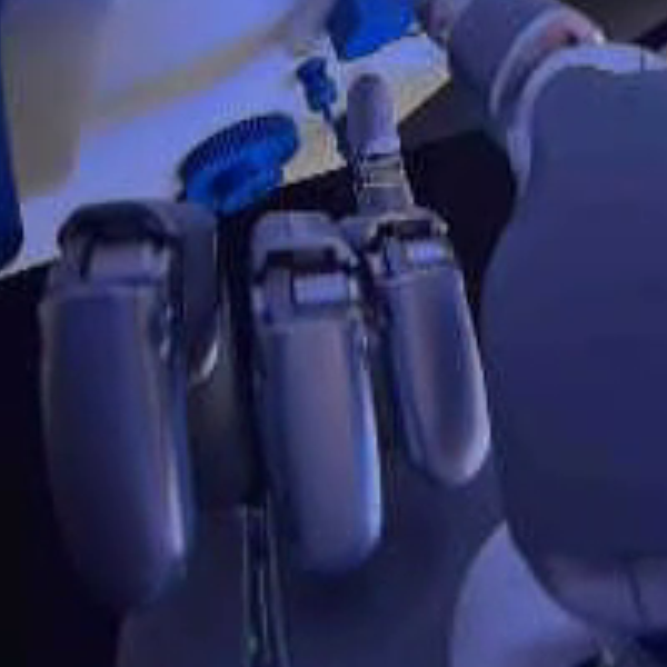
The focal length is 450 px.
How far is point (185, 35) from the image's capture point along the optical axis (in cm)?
12.0

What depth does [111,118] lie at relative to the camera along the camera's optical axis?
0.143 meters

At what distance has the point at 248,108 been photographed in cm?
18.7

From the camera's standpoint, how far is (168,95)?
0.483 feet

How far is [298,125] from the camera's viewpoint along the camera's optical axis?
0.233 meters

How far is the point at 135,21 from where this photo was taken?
0.344 feet

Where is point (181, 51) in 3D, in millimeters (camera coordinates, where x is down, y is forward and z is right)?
(-65, 128, -51)

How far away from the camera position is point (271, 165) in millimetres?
215

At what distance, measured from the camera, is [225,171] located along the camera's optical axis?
0.211m

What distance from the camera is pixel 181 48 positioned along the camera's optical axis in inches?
4.96
